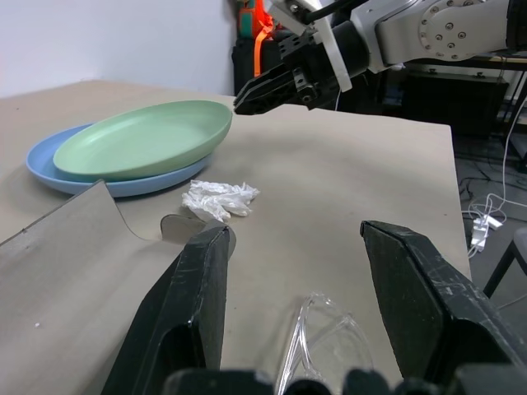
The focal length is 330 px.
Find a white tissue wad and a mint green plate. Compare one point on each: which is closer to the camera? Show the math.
White tissue wad: at (211, 201), depth ≈ 28.0 cm
Mint green plate: at (154, 140), depth ≈ 39.2 cm
Comparison: 28.0 < 39.2
Answer: white tissue wad
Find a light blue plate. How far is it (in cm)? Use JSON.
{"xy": [39, 162], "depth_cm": 33.6}
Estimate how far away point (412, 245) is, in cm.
7.7
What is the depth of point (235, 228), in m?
0.270
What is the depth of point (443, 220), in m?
0.285
